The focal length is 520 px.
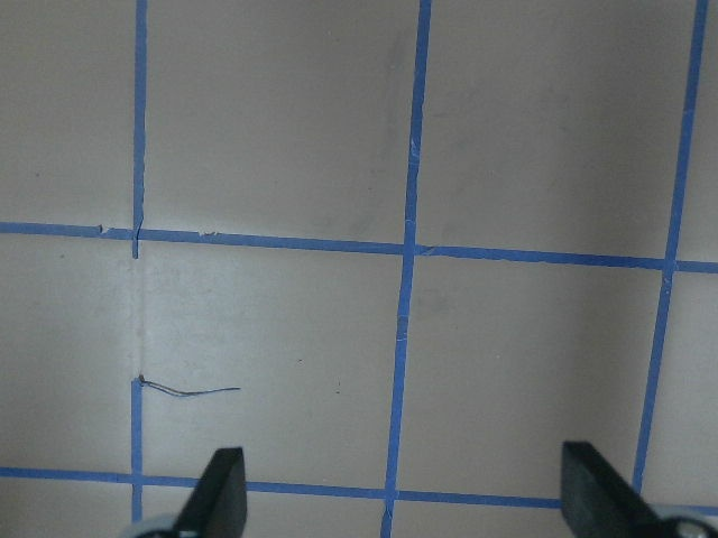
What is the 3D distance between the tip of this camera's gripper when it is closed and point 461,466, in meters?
0.378

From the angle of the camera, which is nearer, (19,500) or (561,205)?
(561,205)

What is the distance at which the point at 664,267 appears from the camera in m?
0.476

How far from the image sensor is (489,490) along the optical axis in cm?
50.7

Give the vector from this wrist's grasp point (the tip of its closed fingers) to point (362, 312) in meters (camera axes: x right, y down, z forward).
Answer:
(-0.010, -0.018, 0.323)

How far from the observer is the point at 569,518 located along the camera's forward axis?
139mm

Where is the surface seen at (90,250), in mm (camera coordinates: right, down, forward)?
(-247, -17, 476)

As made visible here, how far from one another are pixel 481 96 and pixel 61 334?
44.1 centimetres

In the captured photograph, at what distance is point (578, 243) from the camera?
474 millimetres

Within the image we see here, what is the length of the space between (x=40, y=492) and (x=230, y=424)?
0.664 ft

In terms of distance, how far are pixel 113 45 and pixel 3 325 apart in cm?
27.7

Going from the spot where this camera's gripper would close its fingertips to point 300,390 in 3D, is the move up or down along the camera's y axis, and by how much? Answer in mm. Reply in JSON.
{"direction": "down", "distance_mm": 57}

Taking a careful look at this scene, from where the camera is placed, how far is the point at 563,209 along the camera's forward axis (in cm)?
47.0

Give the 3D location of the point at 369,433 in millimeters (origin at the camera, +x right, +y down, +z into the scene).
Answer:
(8, 157, 499)

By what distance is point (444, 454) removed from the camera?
1.646 ft

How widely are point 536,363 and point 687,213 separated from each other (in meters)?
0.191

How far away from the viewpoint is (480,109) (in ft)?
1.503

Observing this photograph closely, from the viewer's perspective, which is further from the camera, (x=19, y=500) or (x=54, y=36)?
(x=19, y=500)

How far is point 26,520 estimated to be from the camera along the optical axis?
51.2 centimetres

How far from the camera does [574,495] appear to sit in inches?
5.33

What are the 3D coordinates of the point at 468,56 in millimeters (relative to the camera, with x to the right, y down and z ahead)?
(93, -184, 452)

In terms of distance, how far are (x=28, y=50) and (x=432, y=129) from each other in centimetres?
36.0

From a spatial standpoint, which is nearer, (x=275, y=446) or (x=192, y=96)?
(x=192, y=96)

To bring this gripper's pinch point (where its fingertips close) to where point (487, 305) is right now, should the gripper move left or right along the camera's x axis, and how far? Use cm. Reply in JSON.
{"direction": "right", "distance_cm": 10.5}

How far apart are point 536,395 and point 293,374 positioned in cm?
23.1
